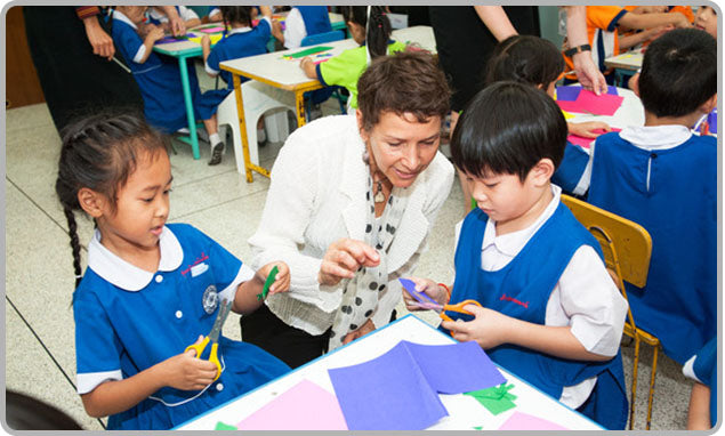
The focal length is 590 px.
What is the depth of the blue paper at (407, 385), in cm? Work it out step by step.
Edge pixels: (342, 416), (490, 358)
Real span ≈ 27.2 cm
Span in the image = √((490 − 342)² + (416 − 358)²) = 159 px
Distance from the camera = focal length × real span / span in the image = 590 × 27.2 / 159 = 100.9 cm
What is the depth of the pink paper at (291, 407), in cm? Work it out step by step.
Edge pixels: (236, 424), (346, 424)
Real span ≈ 18.0 cm
Span in the image = 346 − 236 = 110 px
Distance from the camera = focal length × real span / span in the image = 590 × 18.0 / 110 = 96.5 cm
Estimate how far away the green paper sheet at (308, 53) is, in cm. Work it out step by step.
Edge pixels: (284, 55), (330, 49)
Real span ≈ 31.5 cm
Span in the image = √((330 − 284)² + (55 − 49)²) = 46 px
Distance from the camera = focal length × real span / span in the image = 590 × 31.5 / 46 = 404.0 cm
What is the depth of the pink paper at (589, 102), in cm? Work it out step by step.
Edge pixels: (556, 100), (620, 107)
Real span ≈ 27.8 cm
Span in the image = √((620 − 556)² + (107 − 100)²) = 64 px
Distance from the camera = focal length × real span / span in the image = 590 × 27.8 / 64 = 256.3 cm
